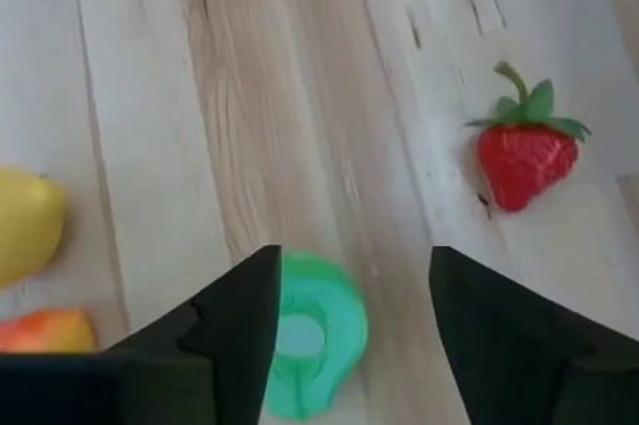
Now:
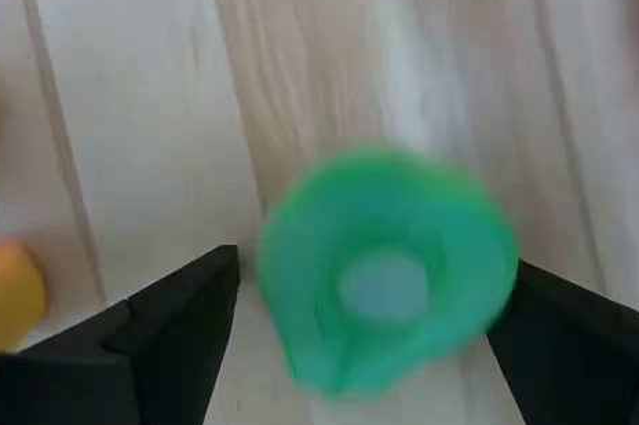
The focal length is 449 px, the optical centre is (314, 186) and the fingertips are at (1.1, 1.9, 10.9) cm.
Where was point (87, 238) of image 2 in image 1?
[122, 308]
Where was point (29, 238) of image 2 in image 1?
[85, 307]
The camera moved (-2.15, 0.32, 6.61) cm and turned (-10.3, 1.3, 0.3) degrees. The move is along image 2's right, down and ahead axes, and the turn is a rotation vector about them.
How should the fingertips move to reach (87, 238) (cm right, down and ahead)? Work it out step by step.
In image 1: (122, 308)
Lens distortion: small
With the camera's turn undone = (122, 308) rotated by (10.3, -1.3, -0.3) degrees = (117, 226)
Parallax in x = 117 - 87 = 30 px
Pixels from centre = 117 - 314 = -197 px
Depth = (focal length * move right - pixels from centre * move ahead) / parallax = (449 * (-2.15) - (-197) * 6.61) / 30 = (-965.35 - (-1302.17)) / 30 = 336.82 / 30 = 11.2 cm
Right of the camera = (x - centre x) * depth / focal length = (87 - 314) * 11.2 / 449 = -5.7 cm
Down from the camera = (y - centre y) * depth / focal length = (238 - 186) * 11.2 / 449 = 1.3 cm
From the fingertips = (right, down, depth) - fingertips = (-5.7, 1.3, 11.2) - (1.1, 1.9, 10.9) = (-6.8, -0.6, 0.3) cm
Between the fingers? no
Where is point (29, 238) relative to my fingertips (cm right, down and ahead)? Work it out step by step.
In image 1: (85, 307)
Lens distortion: small
With the camera's turn undone = (85, 307) rotated by (10.3, -1.3, -0.3) degrees = (80, 226)
Parallax in x = 80 - 29 = 51 px
Pixels from centre = 80 - 314 = -234 px
Depth = (focal length * move right - pixels from centre * move ahead) / parallax = (449 * (-2.15) - (-234) * 6.61) / 51 = (-965.35 - (-1546.74)) / 51 = 581.39 / 51 = 11.4 cm
Right of the camera = (x - centre x) * depth / focal length = (29 - 314) * 11.4 / 449 = -7.2 cm
Down from the camera = (y - centre y) * depth / focal length = (238 - 186) * 11.4 / 449 = 1.3 cm
From the fingertips = (right, down, depth) - fingertips = (-7.2, 1.3, 11.4) - (1.1, 1.9, 10.9) = (-8.3, -0.6, 0.5) cm
Between the fingers? no
